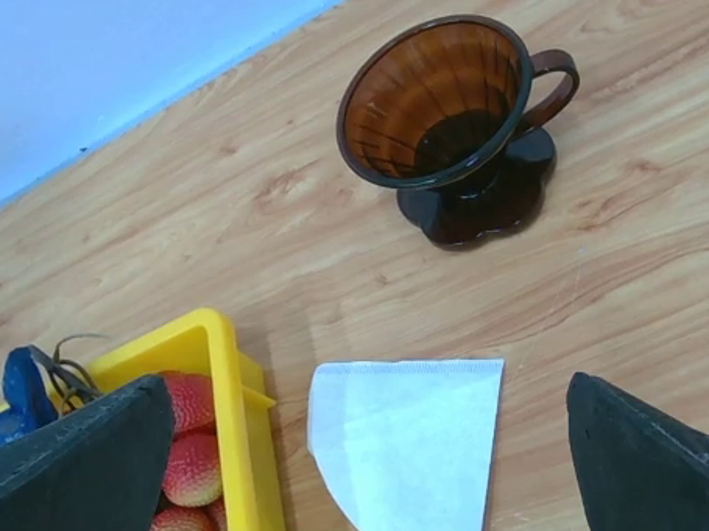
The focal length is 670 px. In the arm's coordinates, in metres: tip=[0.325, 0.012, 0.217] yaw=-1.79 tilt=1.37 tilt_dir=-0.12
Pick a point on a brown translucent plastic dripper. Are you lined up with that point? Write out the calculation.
Brown translucent plastic dripper: at (449, 95)
Spot straight below the gripper: (552, 527)
Error right in the image ~ -0.018 m
Error up in the image ~ 0.233 m
Image right, in the arm's axes = (cos(yaw), sin(yaw)) = (cos(-1.79), sin(-1.79)) = (-0.217, -0.976)
Image up, in the arm's axes = (-sin(yaw), cos(yaw)) = (0.976, -0.217)
Move = error right * image right + error up * image up = -0.018 * (-0.217, -0.976) + 0.233 * (0.976, -0.217) = (0.231, -0.033) m
Goal = tip + move = (0.325, 0.012) + (0.231, -0.033) = (0.556, -0.021) m
Length of the move = sqrt(0.231**2 + (-0.033)**2) = 0.233 m
Lined up (within 0.02 m)? 0.233 >= 0.02, so no
